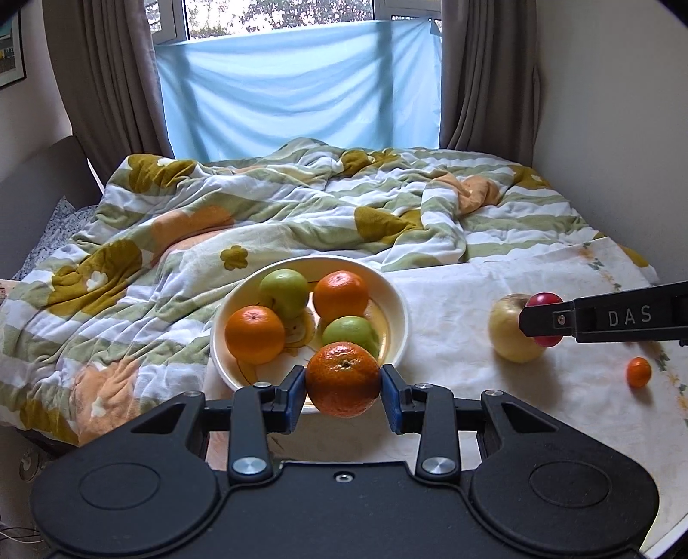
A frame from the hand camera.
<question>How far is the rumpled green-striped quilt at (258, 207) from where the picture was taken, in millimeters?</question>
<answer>Maybe 833 mm.</answer>
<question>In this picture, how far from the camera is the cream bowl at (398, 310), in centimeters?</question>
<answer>It's 30.8 cm away.</answer>
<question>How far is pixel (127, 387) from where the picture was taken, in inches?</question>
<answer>Looks like 19.4 in.</answer>
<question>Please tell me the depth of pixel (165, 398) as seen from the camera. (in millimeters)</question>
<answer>474 mm, roughly.</answer>
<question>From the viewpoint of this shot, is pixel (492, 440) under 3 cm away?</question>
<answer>No</answer>
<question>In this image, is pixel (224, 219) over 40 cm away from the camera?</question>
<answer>Yes</answer>
